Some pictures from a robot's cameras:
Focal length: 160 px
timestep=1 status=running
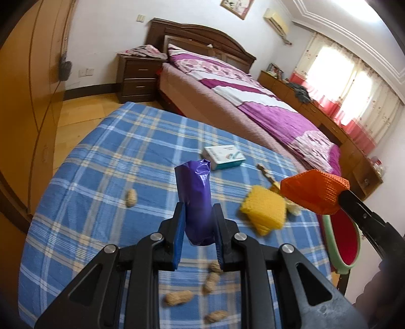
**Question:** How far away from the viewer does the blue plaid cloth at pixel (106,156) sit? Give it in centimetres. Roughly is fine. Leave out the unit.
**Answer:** 23

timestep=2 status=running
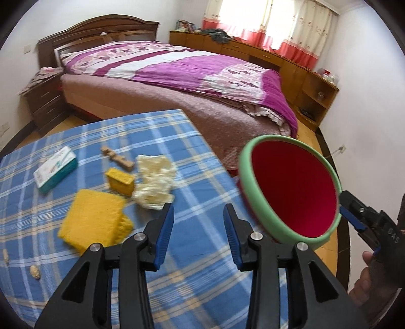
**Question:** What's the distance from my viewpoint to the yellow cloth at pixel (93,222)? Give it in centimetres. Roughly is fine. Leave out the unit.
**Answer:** 13

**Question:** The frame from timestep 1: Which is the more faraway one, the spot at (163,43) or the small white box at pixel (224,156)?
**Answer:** spot at (163,43)

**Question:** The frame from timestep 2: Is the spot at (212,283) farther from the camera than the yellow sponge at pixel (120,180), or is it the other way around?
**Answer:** yellow sponge at pixel (120,180)

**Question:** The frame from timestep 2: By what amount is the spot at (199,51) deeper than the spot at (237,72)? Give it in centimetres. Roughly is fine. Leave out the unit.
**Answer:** 72

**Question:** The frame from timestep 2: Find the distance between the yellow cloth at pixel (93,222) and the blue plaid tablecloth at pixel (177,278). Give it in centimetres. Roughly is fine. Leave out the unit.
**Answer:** 11

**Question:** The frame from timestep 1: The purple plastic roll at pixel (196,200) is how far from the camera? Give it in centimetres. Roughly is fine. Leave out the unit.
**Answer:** 12

